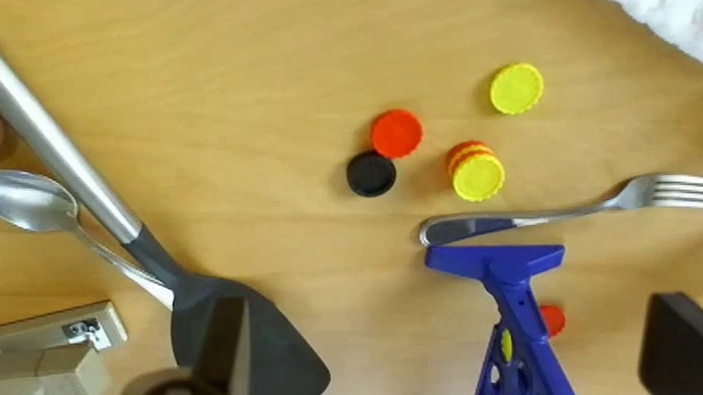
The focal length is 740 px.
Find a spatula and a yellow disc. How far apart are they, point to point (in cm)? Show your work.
Spatula: at (288, 368), depth ≈ 52.3 cm
Yellow disc: at (515, 84), depth ≈ 44.8 cm
Offset across the image ≈ 23.4 cm
Depth offset = 52.3 - 44.8 = 7.5 cm
Total distance = √(offset across the image² + depth offset²) = √(23.4² + 7.5²) = 24.6 cm
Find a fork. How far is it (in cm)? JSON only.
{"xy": [654, 190], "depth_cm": 51.1}
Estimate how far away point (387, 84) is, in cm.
44.3
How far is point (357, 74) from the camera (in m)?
0.437
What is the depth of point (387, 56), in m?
0.432
